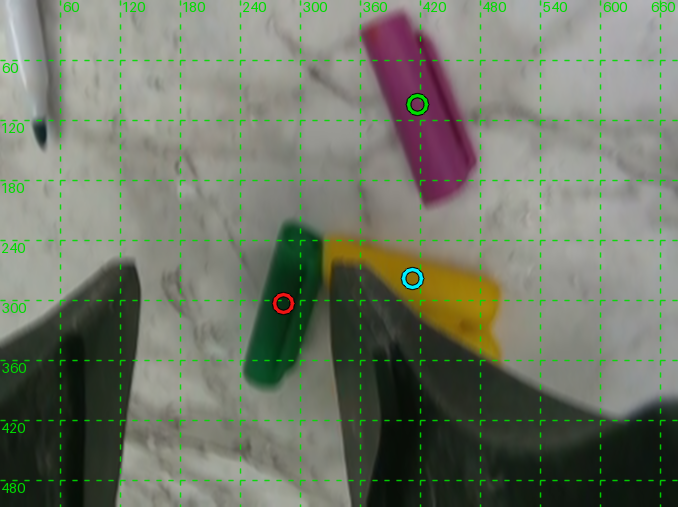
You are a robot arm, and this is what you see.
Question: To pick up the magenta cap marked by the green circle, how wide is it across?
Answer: 1.5 cm.

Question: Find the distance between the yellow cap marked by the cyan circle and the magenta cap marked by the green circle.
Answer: 4.1 cm.

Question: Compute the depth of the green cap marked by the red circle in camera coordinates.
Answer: 17.6 cm.

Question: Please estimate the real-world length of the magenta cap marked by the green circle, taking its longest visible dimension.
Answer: 4.1 cm.

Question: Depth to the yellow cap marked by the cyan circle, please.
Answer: 16.9 cm.

